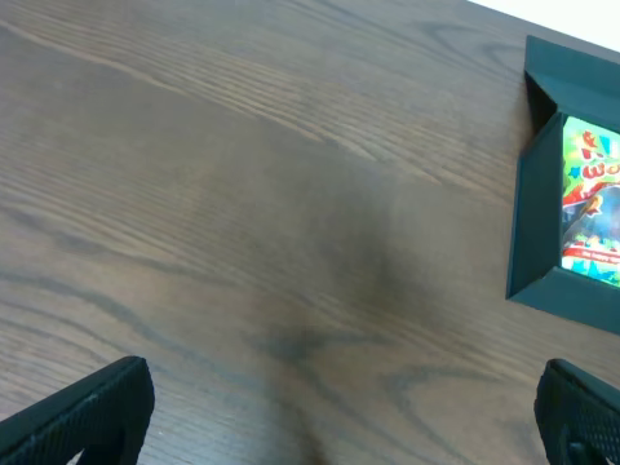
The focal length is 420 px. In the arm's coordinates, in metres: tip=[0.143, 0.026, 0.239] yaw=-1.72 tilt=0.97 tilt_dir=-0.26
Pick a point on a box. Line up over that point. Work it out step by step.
Box: at (572, 292)
Spot straight below the gripper: (287, 437)
Offset right in the picture ≈ 0.227 m
Offset up in the picture ≈ 0.109 m
Picture right, in the arm's axes = (cos(yaw), sin(yaw)) = (cos(-1.72), sin(-1.72)) = (-0.149, -0.989)
Picture up, in the arm's axes = (-sin(yaw), cos(yaw)) = (0.989, -0.149)
Move = offset right · picture right + offset up · picture up = 0.227 · (-0.149, -0.989) + 0.109 · (0.989, -0.149) = (0.074, -0.241) m
Goal = tip + move = (0.143, 0.026) + (0.074, -0.241) = (0.217, -0.215) m
Length of the move = √(0.074² + (-0.241)²) = 0.252 m
Lined up to begin with (within 0.02 m)? 0.252 ≥ 0.02, so no
